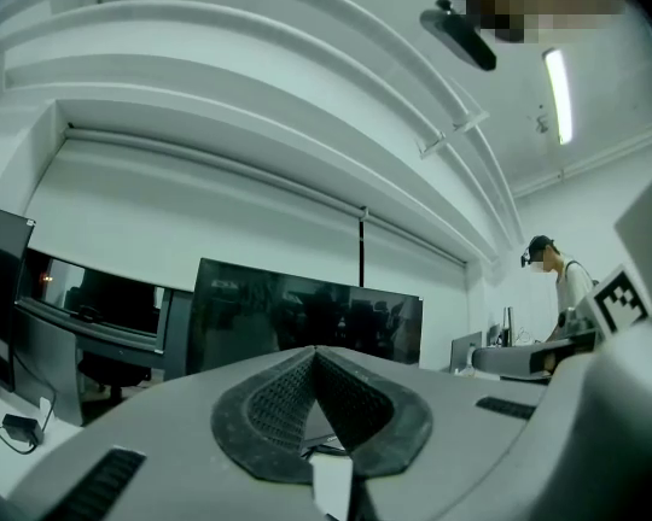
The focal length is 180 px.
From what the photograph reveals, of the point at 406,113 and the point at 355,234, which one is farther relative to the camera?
the point at 355,234

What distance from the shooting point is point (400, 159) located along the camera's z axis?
0.918m

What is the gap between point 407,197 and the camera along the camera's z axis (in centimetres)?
108.1

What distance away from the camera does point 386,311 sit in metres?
0.446

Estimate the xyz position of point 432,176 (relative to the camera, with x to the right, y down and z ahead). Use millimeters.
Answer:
(751, -580, 1117)

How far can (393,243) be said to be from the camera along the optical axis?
1209 millimetres

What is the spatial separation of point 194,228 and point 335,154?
0.691m

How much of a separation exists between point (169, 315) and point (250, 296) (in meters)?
0.509

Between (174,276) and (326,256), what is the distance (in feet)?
2.143

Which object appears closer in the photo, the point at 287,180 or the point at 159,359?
the point at 159,359

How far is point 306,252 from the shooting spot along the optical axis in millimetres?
823

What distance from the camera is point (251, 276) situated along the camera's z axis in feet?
0.932

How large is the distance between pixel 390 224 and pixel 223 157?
1047mm

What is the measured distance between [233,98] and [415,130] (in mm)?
851

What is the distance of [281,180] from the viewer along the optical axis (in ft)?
2.595

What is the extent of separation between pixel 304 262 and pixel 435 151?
90.3 centimetres

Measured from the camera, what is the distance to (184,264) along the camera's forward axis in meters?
0.534

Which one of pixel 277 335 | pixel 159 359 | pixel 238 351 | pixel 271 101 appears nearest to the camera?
pixel 238 351

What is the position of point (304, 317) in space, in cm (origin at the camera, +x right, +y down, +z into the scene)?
(-3.8, 10.6, 32.3)

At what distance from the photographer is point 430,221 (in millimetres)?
1198

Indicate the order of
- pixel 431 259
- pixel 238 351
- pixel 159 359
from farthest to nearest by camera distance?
pixel 431 259
pixel 159 359
pixel 238 351

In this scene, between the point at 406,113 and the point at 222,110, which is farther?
the point at 406,113

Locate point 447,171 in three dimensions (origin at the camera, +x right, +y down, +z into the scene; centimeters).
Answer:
(86.7, -62.2, 109.7)
